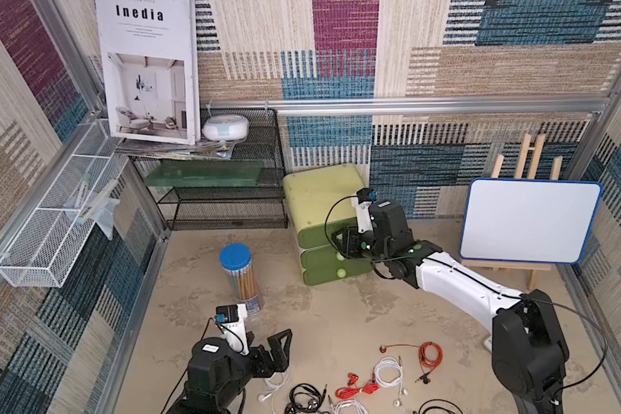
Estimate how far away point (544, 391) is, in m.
0.579
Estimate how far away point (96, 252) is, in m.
0.947
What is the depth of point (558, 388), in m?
0.592
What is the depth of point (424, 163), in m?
1.120
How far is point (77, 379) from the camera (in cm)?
86.7
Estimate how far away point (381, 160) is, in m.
1.111
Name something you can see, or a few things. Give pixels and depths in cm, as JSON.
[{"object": "white oval device", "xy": [224, 128], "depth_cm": 87.9}, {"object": "white wire basket", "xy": [44, 246], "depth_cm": 72.3}, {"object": "Inedia magazine", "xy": [147, 105], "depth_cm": 82.3}, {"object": "black wire shelf rack", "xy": [243, 192], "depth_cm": 118.0}, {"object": "blue framed whiteboard", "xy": [550, 221], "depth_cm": 97.6}]
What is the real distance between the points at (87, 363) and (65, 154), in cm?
45.1
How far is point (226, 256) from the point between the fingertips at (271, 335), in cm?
20.8
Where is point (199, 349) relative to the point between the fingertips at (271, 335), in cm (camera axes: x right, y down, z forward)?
-7.6, -1.4, -19.9
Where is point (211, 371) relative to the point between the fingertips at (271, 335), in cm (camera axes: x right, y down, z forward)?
-5.2, 1.5, -22.1
